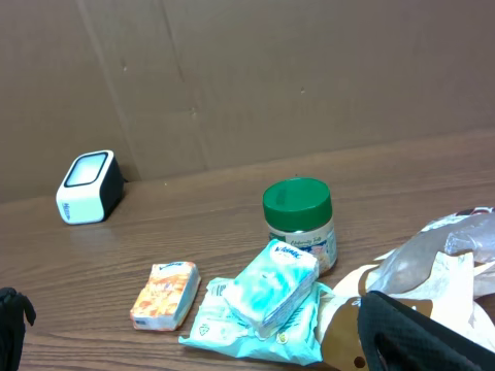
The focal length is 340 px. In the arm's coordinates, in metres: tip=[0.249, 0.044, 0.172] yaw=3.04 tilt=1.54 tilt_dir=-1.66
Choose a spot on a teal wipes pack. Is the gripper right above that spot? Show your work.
Teal wipes pack: pixel (224, 335)
Spot straight below the gripper: below the picture
Offset right in the picture ≈ -0.023 m
Offset up in the picture ≈ 0.125 m
Picture right, in the arm's axes = (cos(yaw), sin(yaw)) = (cos(3.04), sin(3.04)) = (-0.995, 0.101)
Picture up, in the arm's axes = (-sin(yaw), cos(yaw)) = (-0.101, -0.995)
Move = offset right · picture right + offset up · picture up = -0.023 · (-0.995, 0.101) + 0.125 · (-0.101, -0.995) = (0.010, -0.127) m
Goal = tip + move = (0.249, 0.044) + (0.010, -0.127) = (0.259, -0.083) m
Distance to move = √(0.010² + (-0.127)²) = 0.127 m
Lined up (within 0.02 m)? 0.127 ≥ 0.02, so no
